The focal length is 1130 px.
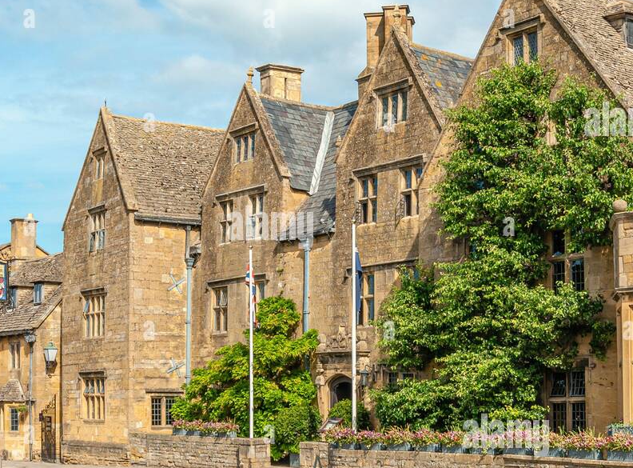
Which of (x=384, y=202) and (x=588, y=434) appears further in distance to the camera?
(x=384, y=202)

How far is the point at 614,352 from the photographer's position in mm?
26129

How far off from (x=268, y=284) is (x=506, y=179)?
12448 millimetres

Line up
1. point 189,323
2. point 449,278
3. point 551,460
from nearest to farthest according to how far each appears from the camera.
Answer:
1. point 551,460
2. point 449,278
3. point 189,323

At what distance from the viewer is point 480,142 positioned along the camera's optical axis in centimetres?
2880

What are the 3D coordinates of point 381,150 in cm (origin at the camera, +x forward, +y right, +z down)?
(3469, 199, -254)

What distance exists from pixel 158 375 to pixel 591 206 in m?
21.0

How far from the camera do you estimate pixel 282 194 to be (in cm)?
3857

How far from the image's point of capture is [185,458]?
37440mm

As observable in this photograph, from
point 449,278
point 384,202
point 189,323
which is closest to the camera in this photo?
point 449,278

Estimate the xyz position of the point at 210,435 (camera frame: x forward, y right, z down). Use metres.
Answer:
(36.81, -3.48, 6.62)

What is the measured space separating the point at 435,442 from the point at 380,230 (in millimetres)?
8836

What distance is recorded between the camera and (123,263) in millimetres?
42439

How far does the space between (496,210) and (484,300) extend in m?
2.25

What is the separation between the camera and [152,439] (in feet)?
128

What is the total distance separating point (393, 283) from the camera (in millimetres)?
33595

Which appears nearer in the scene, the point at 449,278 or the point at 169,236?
the point at 449,278

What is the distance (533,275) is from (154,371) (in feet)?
60.9

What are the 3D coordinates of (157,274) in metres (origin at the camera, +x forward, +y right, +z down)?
(42.57, -6.05, 1.52)

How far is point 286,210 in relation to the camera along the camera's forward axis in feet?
127

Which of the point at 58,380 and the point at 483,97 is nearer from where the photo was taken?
the point at 483,97

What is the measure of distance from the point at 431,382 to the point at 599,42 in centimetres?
958

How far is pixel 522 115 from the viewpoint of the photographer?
2867 centimetres
